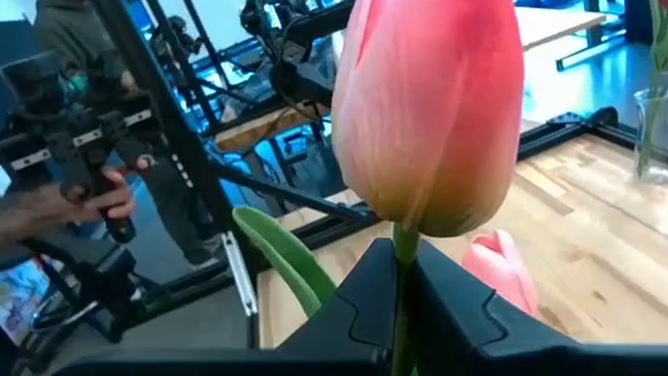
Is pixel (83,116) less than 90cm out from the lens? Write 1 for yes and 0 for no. 1
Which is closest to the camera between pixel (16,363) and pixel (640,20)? Pixel (16,363).
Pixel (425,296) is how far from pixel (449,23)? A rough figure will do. 5cm.
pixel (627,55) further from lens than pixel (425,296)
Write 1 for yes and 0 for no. 1
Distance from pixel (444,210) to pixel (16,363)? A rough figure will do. 289cm.
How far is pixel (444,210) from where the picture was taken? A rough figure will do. 9cm.
